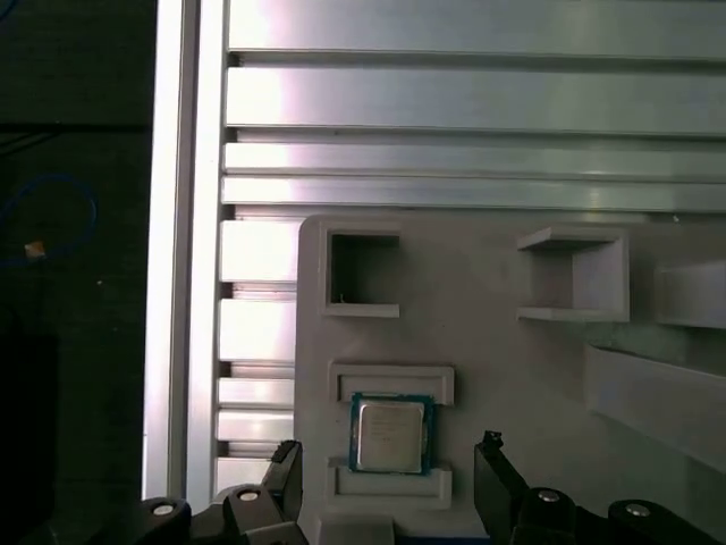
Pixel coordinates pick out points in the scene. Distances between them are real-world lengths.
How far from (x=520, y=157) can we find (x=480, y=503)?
0.551 ft

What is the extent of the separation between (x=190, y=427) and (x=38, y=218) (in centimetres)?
116.1

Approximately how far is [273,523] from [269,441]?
0.454 ft

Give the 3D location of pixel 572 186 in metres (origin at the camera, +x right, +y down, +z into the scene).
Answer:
(0.109, -0.047, 0.230)

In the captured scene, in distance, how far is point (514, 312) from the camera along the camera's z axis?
0.22m

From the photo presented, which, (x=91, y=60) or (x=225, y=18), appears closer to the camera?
(x=225, y=18)

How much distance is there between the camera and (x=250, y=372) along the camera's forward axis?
0.755 feet

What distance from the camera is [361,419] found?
20.5 cm

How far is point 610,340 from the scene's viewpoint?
22.0cm

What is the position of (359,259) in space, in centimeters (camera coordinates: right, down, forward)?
(-0.1, -1.0, 22.3)

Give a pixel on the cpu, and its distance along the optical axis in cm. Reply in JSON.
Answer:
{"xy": [391, 434], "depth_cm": 20.5}

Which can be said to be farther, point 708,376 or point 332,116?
point 332,116

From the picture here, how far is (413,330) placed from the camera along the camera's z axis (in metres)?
0.22

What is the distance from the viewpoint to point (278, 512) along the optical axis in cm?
10.0

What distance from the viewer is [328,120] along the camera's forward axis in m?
0.23

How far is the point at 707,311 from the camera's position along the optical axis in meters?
0.19

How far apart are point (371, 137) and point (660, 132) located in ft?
0.49

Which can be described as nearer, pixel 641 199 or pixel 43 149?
pixel 641 199
